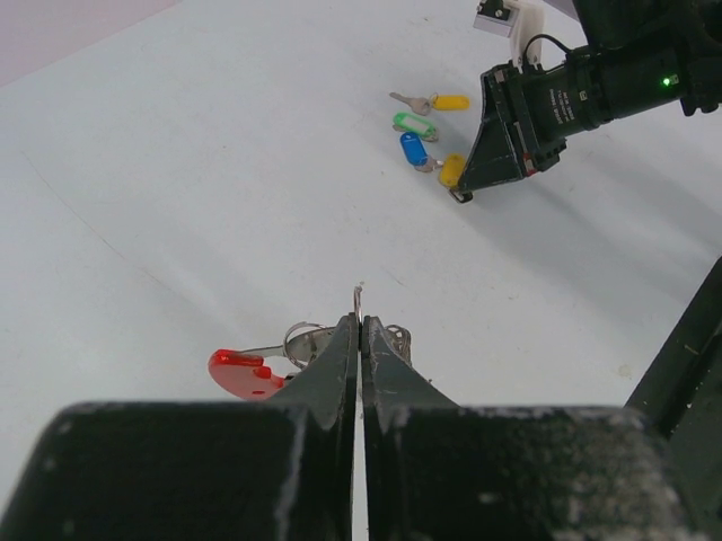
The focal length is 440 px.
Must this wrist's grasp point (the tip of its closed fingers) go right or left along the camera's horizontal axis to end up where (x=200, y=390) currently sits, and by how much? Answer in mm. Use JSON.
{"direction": "left", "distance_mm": 135}

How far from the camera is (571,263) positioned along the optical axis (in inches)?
17.83

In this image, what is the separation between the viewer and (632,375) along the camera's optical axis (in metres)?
0.406

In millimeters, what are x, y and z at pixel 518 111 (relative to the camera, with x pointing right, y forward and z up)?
(132, 376, 140)

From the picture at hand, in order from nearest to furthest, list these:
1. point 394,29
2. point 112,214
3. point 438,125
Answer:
point 112,214 → point 438,125 → point 394,29

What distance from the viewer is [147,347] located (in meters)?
0.378

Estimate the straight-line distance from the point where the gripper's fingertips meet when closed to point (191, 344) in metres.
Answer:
0.281

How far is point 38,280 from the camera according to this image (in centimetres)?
39.7

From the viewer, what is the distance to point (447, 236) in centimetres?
45.3

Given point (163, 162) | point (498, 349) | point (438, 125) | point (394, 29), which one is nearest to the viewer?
point (498, 349)

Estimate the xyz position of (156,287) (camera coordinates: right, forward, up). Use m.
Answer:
(-0.192, 0.403, -0.013)

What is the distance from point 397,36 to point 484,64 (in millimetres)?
122

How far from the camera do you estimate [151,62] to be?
0.530m

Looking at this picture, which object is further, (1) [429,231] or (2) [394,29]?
(2) [394,29]

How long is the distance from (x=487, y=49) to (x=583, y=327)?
1.301ft

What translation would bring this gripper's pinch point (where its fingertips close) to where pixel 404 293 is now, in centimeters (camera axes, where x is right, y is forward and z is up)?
(4.0, 27.2, -0.1)

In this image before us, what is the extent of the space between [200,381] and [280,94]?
0.344 m

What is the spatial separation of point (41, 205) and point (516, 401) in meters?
0.489

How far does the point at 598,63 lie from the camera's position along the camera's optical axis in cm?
33.2

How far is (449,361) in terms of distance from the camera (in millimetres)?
396

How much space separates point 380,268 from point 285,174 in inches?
5.84

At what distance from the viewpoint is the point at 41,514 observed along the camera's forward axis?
0.030 m

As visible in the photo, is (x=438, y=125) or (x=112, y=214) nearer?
(x=112, y=214)

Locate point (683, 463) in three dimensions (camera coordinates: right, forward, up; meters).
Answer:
(0.270, 0.371, -0.161)

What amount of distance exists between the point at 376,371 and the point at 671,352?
1.460ft

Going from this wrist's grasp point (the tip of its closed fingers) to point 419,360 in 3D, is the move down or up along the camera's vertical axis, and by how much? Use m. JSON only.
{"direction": "down", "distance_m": 0.059}

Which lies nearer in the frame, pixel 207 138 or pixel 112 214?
pixel 112 214
